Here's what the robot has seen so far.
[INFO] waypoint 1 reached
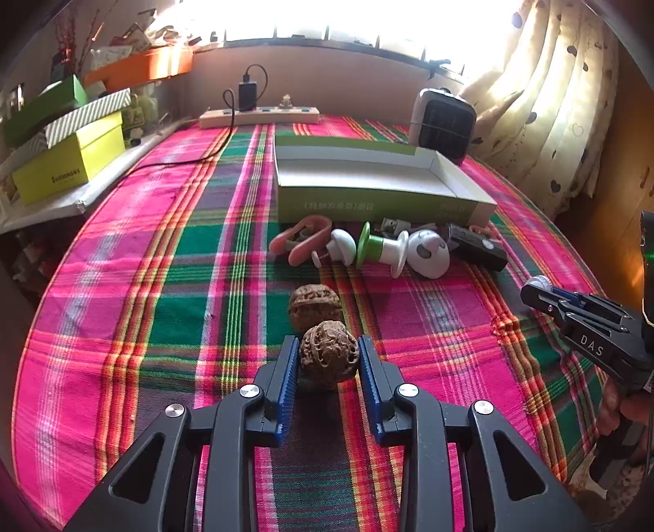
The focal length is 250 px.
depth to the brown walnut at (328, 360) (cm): 10.3
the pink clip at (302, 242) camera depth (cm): 17.0
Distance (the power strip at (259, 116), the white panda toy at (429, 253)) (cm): 45.1
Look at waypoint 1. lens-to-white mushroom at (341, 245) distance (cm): 16.6
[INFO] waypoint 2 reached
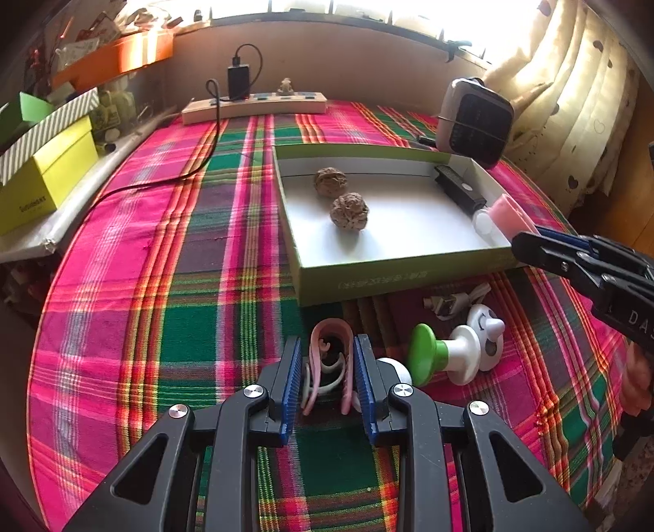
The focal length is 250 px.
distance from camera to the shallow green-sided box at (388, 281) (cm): 14.5
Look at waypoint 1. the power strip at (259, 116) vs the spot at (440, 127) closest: spot at (440, 127)
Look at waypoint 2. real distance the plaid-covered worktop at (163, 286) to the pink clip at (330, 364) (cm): 12.1
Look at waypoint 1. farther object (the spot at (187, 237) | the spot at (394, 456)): spot at (187, 237)
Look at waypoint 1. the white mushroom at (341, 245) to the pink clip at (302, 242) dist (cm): 2.7
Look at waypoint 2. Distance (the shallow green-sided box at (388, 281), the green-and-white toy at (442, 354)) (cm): 5.3
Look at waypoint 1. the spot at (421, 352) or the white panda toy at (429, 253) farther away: white panda toy at (429, 253)
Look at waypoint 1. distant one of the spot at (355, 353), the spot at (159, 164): spot at (159, 164)
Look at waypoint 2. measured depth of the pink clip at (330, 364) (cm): 11.7
